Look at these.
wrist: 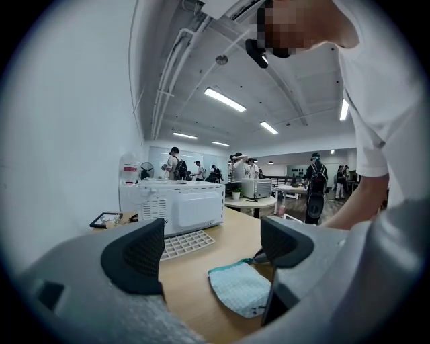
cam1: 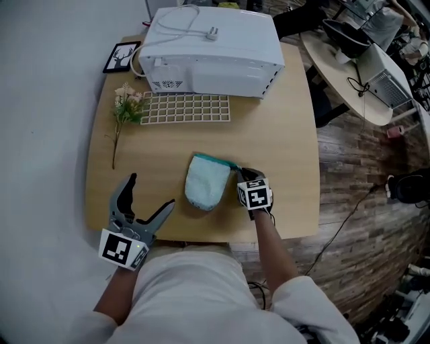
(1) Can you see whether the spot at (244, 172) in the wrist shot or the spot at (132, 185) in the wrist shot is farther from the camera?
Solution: spot at (244, 172) in the wrist shot
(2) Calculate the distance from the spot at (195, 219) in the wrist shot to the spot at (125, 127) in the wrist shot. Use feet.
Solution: 5.8
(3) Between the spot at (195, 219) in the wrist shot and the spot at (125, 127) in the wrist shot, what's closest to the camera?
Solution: spot at (195, 219) in the wrist shot
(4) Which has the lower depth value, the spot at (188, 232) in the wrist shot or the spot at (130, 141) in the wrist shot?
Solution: spot at (188, 232) in the wrist shot
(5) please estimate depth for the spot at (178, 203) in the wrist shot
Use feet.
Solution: 1.4
